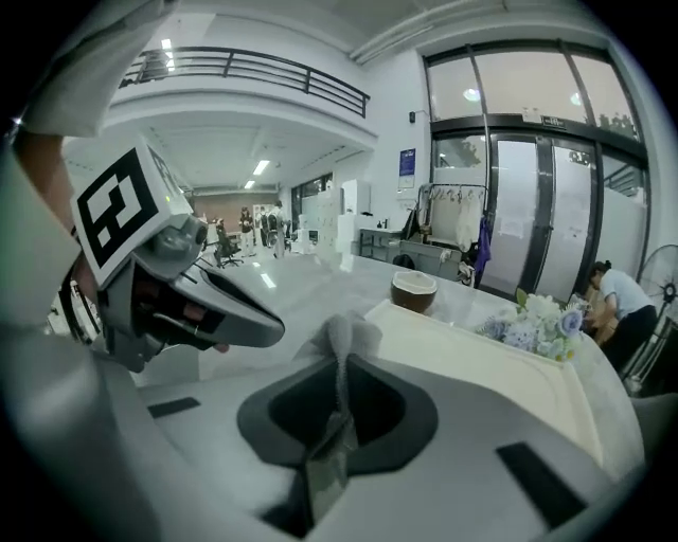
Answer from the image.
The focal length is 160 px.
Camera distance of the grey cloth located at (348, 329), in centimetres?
10.5
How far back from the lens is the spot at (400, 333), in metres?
0.156
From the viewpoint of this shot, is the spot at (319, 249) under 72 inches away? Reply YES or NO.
NO
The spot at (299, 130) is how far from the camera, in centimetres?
195.8
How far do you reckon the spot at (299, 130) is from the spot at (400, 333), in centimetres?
303.6
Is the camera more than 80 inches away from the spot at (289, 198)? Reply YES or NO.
YES
